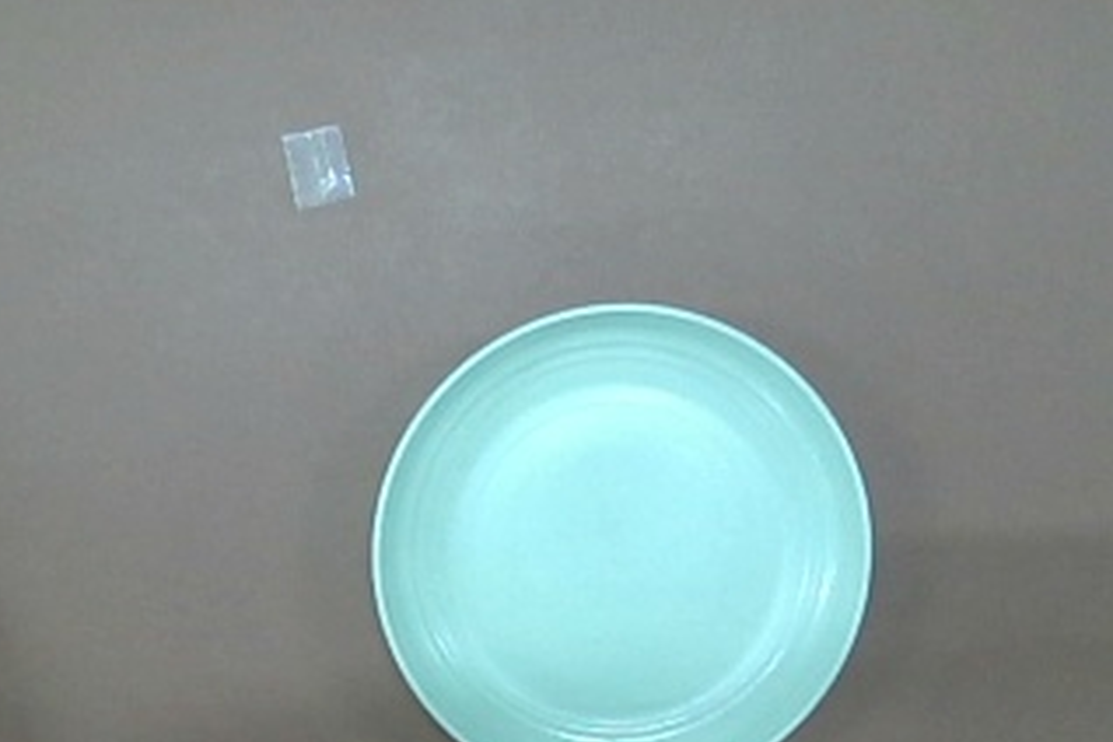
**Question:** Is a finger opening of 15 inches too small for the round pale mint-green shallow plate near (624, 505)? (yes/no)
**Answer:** no

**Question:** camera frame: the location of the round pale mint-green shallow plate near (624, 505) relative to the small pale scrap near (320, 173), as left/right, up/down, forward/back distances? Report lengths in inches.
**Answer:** 4.9 inches right; 5.3 inches down; 0.4 inches forward

